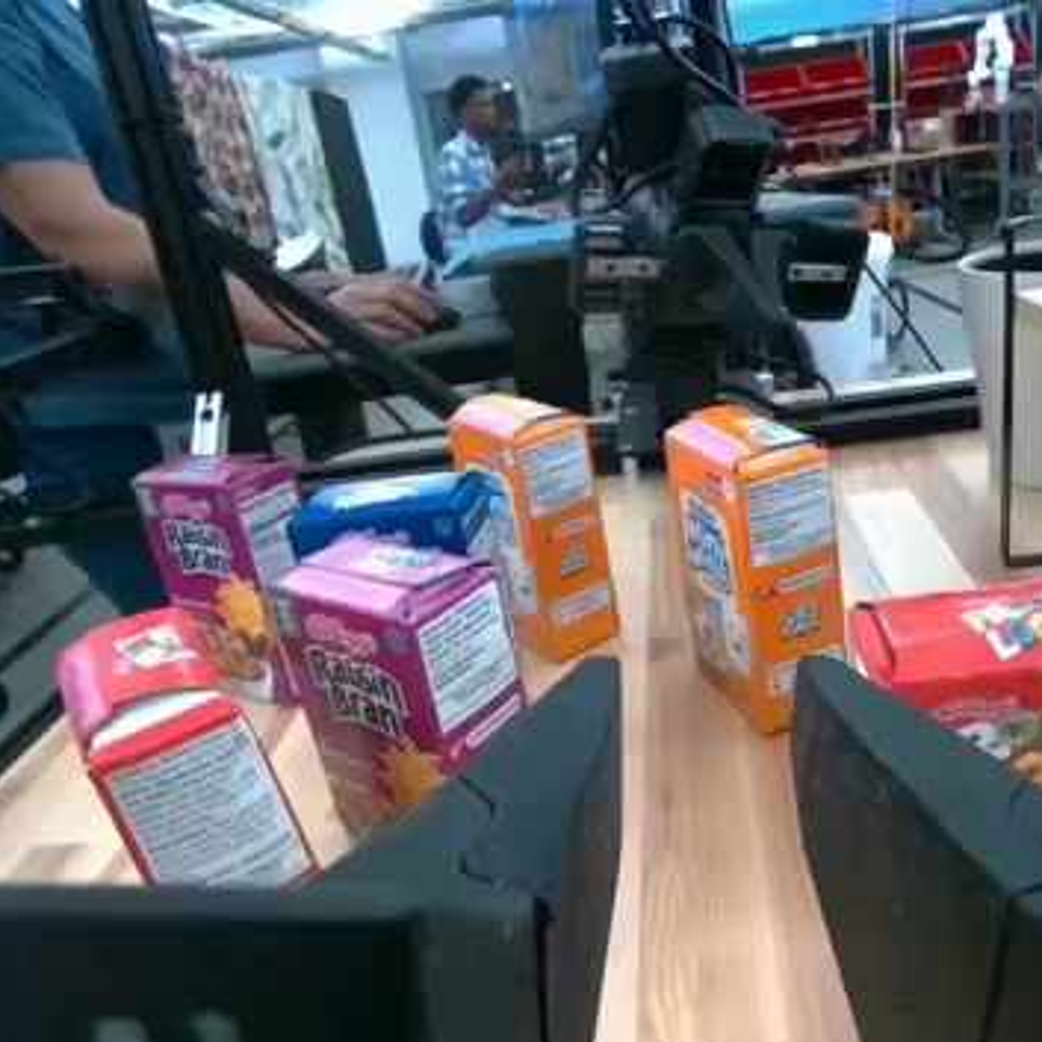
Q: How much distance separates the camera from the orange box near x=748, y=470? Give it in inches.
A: 14.3 in
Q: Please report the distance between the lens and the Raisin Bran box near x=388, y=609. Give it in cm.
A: 28.5 cm
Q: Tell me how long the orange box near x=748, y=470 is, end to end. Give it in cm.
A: 13.3 cm
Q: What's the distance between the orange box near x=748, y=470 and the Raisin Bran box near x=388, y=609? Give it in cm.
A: 14.9 cm
